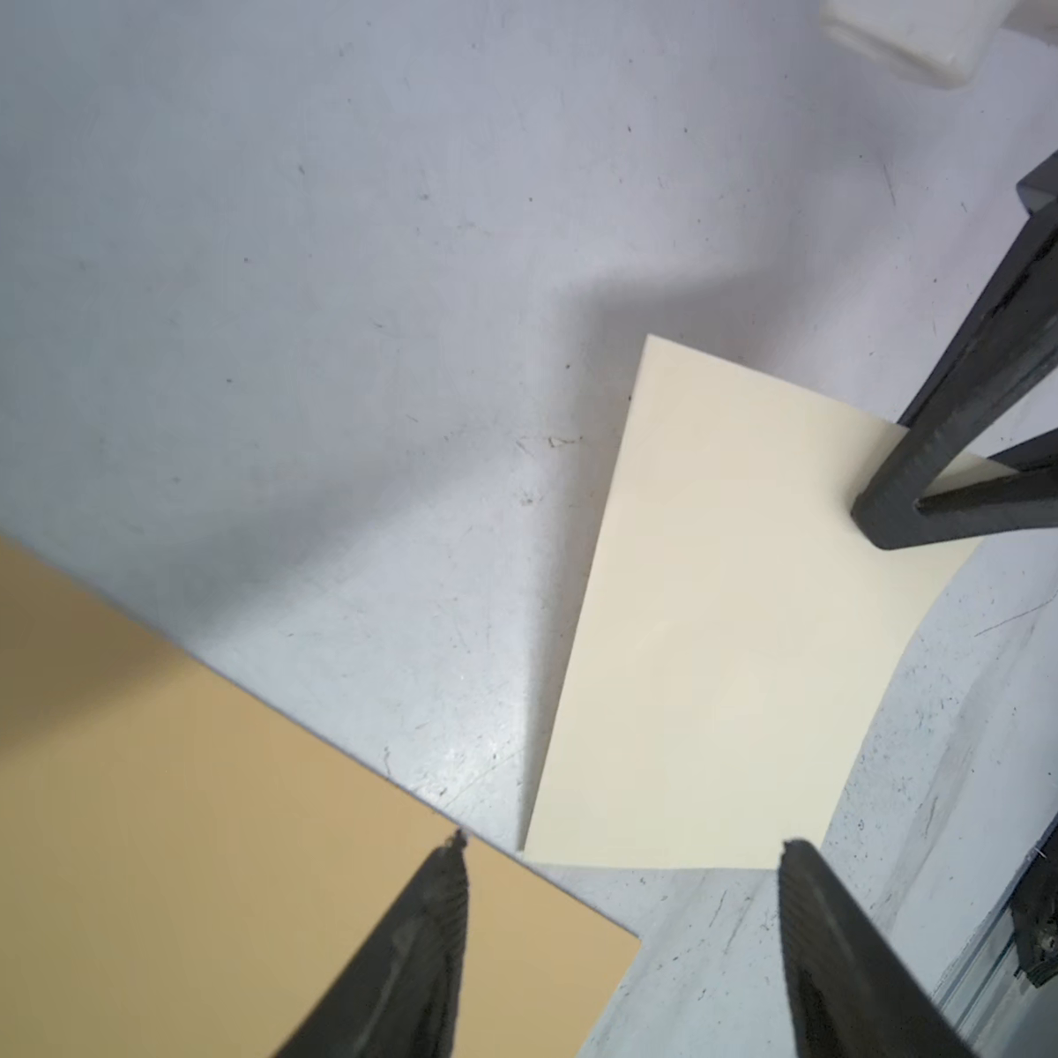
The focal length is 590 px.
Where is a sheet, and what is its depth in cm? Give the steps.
Position in the image: (747, 614)
Opposite edges: (706, 866), (821, 396)
Span in the image = sqrt((821 - 706)^2 + (866 - 396)^2) = 484 px
Actual span ≈ 15.0 cm
Distance from the camera = focal length * actual span / span in the image = 590 * 15.0 / 484 = 18.3 cm
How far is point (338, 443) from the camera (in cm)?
13.4
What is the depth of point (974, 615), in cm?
30.4
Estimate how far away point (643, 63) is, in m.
0.16
